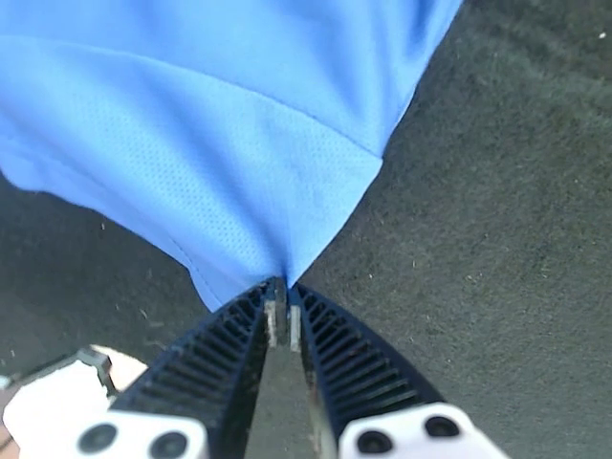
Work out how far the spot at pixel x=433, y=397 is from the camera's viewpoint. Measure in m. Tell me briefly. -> About 0.086 metres from the camera.
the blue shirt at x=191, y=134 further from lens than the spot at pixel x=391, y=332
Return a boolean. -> False
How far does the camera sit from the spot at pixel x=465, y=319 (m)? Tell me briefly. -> 0.176 metres.
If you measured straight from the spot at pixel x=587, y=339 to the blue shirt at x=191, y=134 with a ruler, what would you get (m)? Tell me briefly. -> Approximately 0.171 metres.
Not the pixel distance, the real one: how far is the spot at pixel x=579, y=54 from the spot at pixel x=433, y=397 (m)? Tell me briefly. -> It's about 0.108 metres.
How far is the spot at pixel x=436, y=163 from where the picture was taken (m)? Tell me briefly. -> 0.147 metres or so.
